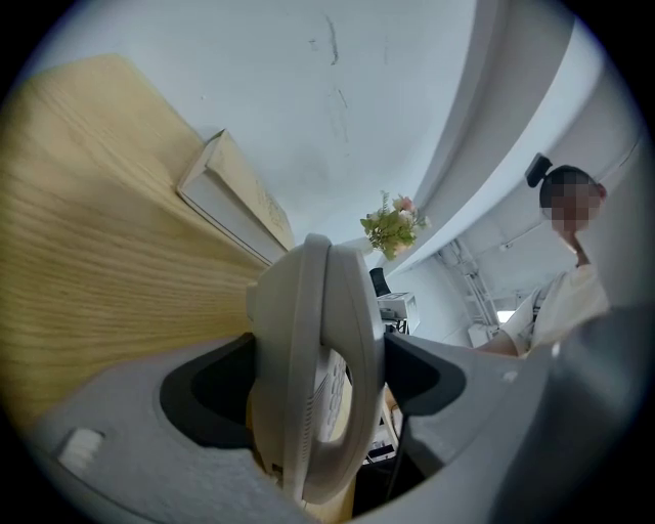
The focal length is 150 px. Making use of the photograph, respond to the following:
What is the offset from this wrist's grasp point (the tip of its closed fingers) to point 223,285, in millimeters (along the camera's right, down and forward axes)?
(-118, -27, 36)

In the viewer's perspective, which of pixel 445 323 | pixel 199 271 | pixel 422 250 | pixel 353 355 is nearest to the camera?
pixel 353 355

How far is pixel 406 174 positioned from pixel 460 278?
11.376 feet

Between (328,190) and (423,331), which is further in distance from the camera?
(423,331)

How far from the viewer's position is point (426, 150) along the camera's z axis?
0.405 metres

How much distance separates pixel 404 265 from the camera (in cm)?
177.9

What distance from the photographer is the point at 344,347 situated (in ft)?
0.204

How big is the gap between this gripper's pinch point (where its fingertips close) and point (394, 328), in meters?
0.153

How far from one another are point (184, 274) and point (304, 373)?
12.1 cm

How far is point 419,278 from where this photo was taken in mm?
3063

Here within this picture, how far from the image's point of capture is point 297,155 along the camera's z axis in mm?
290

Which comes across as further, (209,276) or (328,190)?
(328,190)

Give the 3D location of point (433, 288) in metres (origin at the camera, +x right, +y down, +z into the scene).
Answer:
(2.329, 0.608, 2.974)

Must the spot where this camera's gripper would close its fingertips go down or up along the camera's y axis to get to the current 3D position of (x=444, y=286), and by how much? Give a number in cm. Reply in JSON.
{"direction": "down", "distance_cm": 52.2}

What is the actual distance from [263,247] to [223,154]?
5.37 inches

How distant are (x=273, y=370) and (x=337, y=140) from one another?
397 mm

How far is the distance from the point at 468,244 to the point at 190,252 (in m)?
3.298

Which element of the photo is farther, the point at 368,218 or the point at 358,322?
the point at 368,218

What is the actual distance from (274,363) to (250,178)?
0.242m

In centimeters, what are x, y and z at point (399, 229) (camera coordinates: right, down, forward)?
(17.9, -7.6, 35.6)

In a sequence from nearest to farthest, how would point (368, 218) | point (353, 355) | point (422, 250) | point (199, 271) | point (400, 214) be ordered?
point (353, 355)
point (199, 271)
point (400, 214)
point (368, 218)
point (422, 250)

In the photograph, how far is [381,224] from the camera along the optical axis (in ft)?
1.288

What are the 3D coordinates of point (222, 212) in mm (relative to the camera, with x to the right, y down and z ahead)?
(-116, -54, 149)

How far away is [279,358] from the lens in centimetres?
6.7

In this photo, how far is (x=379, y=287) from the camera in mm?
1184

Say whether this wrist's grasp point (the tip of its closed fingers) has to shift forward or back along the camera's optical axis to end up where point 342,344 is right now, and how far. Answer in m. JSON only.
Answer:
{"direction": "back", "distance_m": 0.048}

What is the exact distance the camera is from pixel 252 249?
0.216 metres
